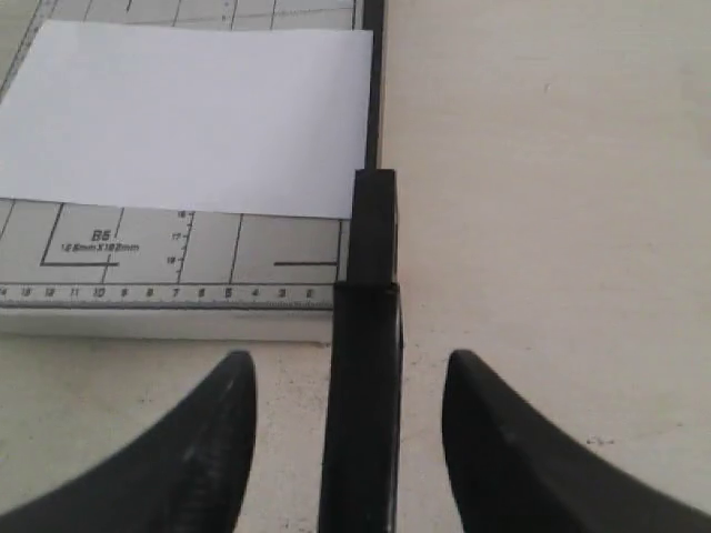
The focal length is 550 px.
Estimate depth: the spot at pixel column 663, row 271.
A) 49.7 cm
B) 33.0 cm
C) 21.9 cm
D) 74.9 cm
C) 21.9 cm
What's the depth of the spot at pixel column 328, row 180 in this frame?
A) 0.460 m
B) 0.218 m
B) 0.218 m
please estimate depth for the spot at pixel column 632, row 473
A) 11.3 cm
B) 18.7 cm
B) 18.7 cm
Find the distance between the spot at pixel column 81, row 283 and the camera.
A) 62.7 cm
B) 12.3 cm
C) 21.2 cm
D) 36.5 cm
C) 21.2 cm
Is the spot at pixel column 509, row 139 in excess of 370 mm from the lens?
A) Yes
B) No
B) No
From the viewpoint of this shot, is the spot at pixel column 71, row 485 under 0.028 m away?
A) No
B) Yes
A) No
